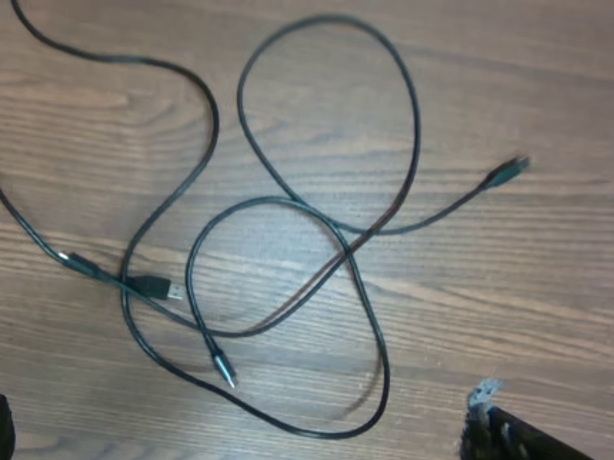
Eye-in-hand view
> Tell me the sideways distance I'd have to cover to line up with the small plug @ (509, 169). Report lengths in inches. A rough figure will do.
right: 9 in
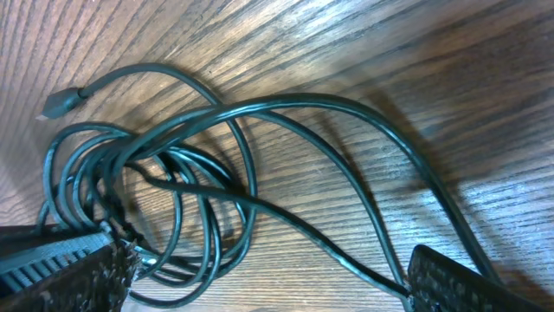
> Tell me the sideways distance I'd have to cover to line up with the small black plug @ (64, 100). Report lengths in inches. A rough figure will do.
left: 5 in
